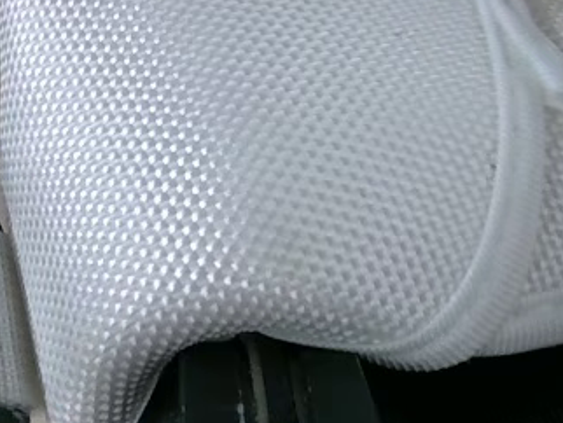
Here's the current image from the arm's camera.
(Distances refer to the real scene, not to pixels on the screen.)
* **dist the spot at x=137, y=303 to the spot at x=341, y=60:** 3.9 cm.
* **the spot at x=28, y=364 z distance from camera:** 8.1 cm.
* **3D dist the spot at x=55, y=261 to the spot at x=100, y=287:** 1.0 cm.
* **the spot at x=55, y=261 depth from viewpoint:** 7.7 cm.
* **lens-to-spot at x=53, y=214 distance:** 7.9 cm.
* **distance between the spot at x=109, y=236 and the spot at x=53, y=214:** 1.1 cm.
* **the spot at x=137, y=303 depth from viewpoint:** 6.7 cm.
